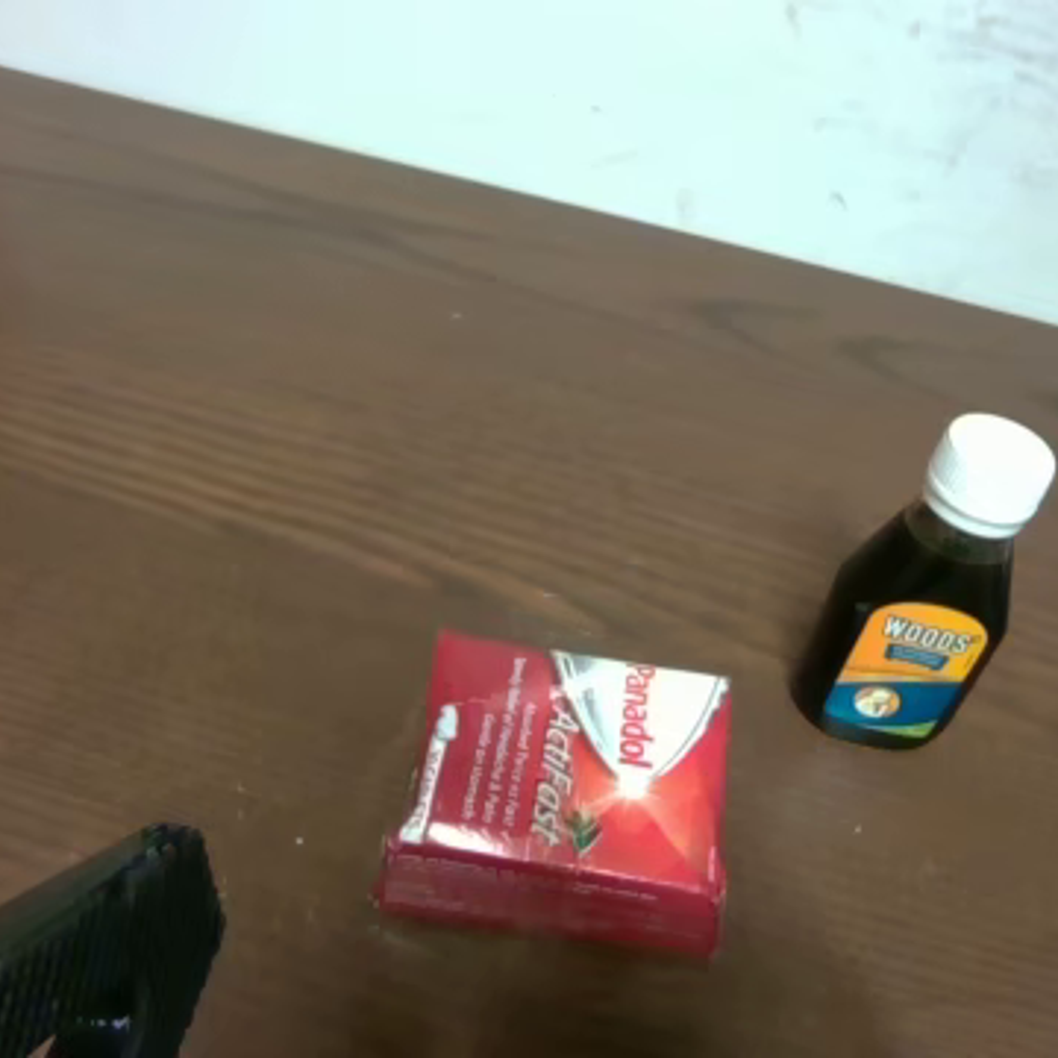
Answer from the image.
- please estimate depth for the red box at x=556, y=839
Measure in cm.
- Estimated at 23.1 centimeters.
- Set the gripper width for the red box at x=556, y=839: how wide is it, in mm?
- Close to 76 millimeters.
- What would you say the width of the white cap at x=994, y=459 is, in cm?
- roughly 2.9 centimeters
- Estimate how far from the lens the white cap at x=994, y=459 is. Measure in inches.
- I'd estimate 9.9 inches.
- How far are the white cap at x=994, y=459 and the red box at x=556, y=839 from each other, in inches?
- Estimated: 5.8 inches.
